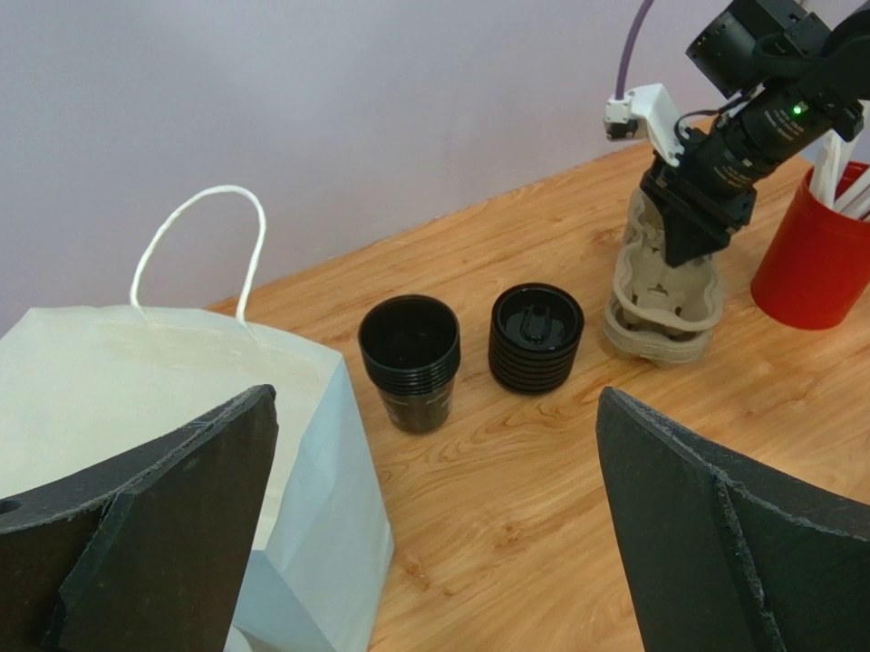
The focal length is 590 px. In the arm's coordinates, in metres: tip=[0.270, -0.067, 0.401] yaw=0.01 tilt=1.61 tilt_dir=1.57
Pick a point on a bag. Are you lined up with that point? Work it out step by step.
Bag: at (122, 394)
Where the gripper would land if it went straight down: below the picture
Error right in the picture ≈ -0.194 m
Error up in the picture ≈ 0.115 m
Picture right, in the arm's axes = (cos(yaw), sin(yaw)) = (cos(0.01), sin(0.01)) = (1.000, 0.010)
Picture up, in the arm's axes = (-sin(yaw), cos(yaw)) = (-0.010, 1.000)
Move = error right · picture right + error up · picture up = -0.194 · (1.000, 0.010) + 0.115 · (-0.010, 1.000) = (-0.195, 0.113) m
New position = tip + move = (0.270, -0.067) + (-0.195, 0.113) = (0.075, 0.046) m
Length of the move = √((-0.195)² + 0.113²) = 0.225 m
Lined up (within 0.02 m)? 0.225 ≥ 0.02, so no
